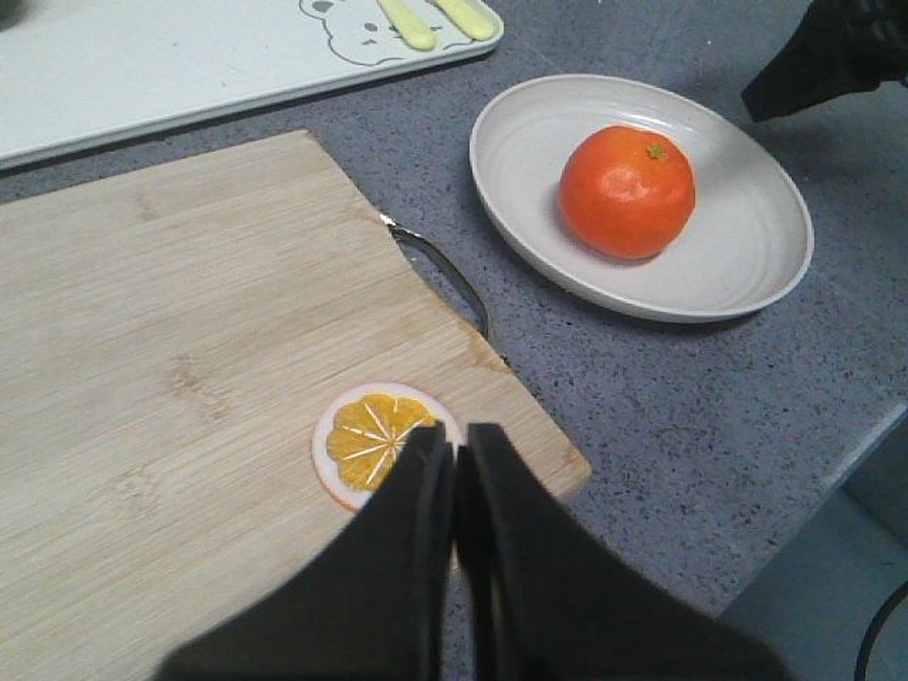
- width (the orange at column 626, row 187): 0.069 meters.
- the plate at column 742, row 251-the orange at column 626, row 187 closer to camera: The orange.
